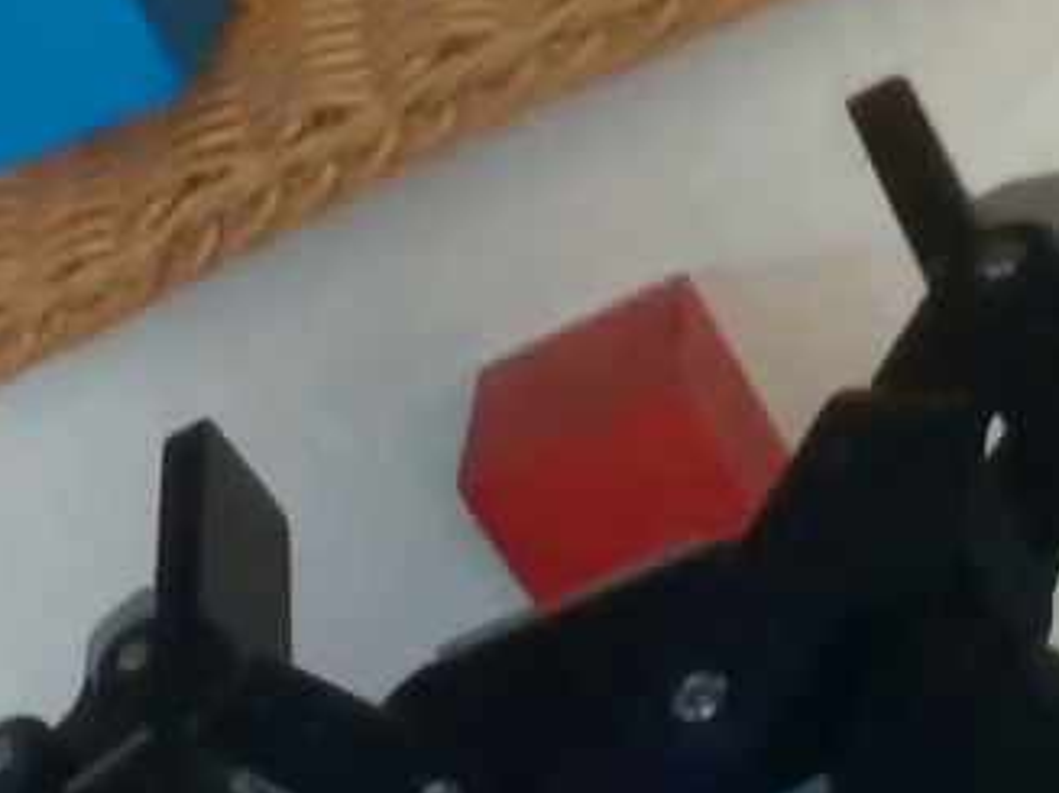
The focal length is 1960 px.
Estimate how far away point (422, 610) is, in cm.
46.3
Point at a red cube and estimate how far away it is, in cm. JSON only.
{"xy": [620, 441], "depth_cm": 37.1}
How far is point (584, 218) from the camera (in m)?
0.399
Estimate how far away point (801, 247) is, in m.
0.396
